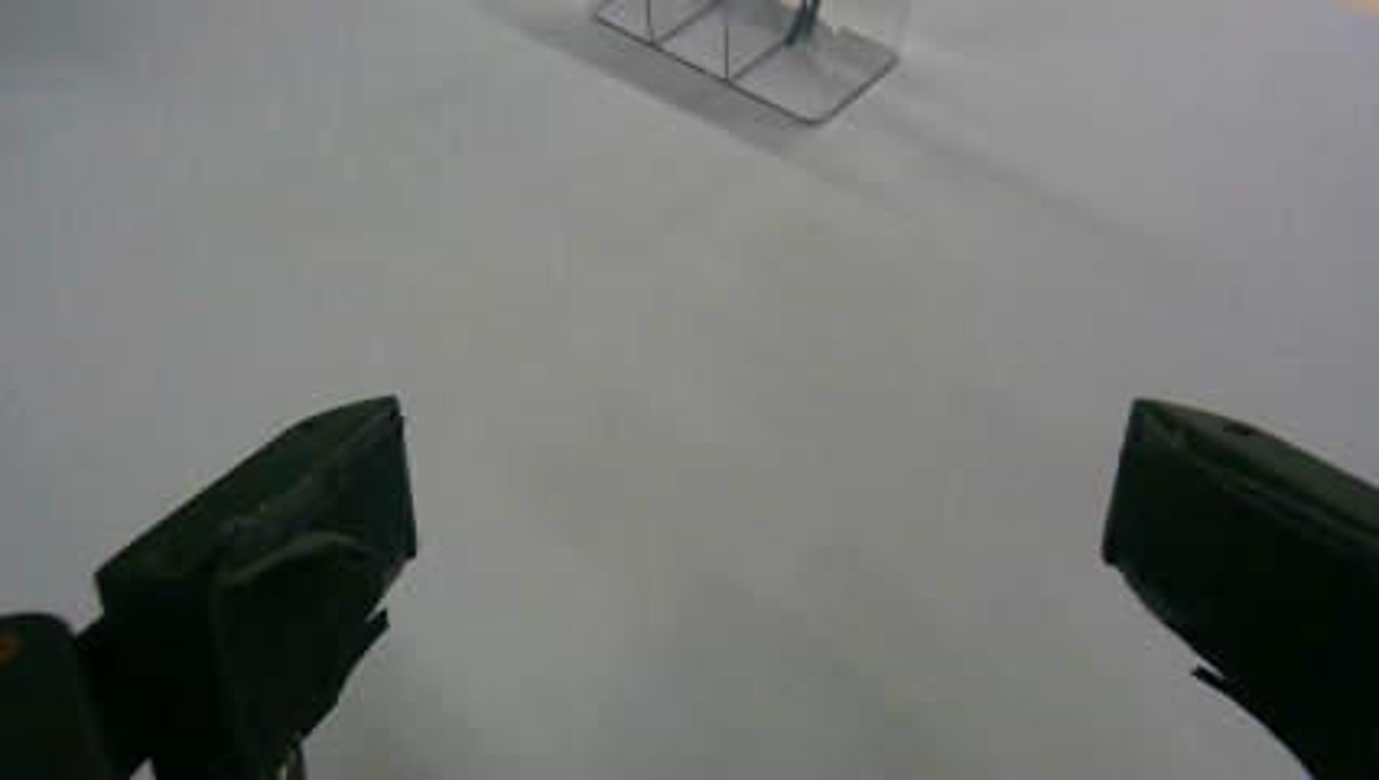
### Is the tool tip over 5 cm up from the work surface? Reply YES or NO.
YES

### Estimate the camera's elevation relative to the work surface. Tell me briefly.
The camera is at 17.5 cm.

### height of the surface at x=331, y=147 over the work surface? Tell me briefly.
Its height is 0.0 cm.

